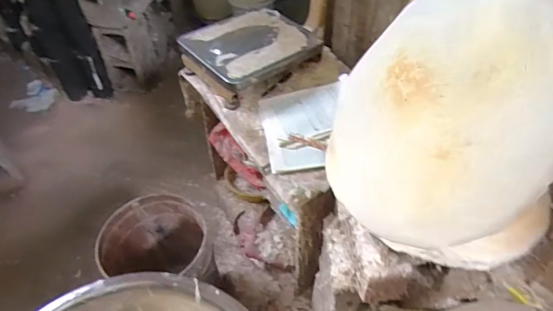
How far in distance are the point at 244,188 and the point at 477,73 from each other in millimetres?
1027

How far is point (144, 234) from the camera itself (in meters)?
1.265

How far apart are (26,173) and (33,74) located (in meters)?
0.728

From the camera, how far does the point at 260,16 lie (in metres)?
1.220

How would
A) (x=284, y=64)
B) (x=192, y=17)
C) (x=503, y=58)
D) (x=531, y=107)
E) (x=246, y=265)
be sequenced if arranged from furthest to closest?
(x=192, y=17), (x=246, y=265), (x=284, y=64), (x=503, y=58), (x=531, y=107)

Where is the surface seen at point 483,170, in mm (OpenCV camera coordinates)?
(230, 17, 449)

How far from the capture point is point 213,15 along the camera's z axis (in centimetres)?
230.0

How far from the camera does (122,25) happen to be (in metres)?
1.735

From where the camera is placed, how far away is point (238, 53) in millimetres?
1092

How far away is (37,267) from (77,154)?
1.679ft

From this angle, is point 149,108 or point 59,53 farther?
point 149,108

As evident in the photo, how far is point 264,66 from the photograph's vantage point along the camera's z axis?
105.7cm

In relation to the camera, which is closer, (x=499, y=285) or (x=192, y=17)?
(x=499, y=285)

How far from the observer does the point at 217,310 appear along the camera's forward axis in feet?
2.612

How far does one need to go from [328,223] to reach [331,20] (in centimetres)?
73.8

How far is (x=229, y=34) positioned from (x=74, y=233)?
1.113m

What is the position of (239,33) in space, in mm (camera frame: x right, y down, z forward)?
(-105, -348, 1164)

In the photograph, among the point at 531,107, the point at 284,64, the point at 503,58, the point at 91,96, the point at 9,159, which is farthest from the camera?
the point at 91,96

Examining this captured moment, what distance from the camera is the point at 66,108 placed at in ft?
6.209

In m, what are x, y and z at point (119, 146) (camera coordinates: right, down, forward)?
(-0.746, -0.043, 1.950)

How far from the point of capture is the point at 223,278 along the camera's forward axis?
4.673 ft

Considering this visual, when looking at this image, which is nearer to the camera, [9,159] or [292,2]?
[9,159]

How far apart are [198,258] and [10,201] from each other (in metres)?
1.031
